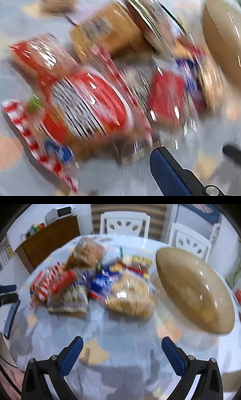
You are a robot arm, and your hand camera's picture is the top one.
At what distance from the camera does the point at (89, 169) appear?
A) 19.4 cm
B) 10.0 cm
A) 19.4 cm
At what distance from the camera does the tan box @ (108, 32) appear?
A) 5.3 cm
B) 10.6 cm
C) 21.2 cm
C) 21.2 cm
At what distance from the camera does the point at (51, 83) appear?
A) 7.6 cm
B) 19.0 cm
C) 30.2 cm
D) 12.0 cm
B) 19.0 cm
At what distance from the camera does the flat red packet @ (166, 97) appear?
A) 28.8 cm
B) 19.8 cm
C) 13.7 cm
B) 19.8 cm
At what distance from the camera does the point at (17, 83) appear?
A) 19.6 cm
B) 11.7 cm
A) 19.6 cm
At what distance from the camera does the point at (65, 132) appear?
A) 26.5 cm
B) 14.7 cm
B) 14.7 cm
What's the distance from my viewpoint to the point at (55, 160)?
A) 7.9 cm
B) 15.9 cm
B) 15.9 cm
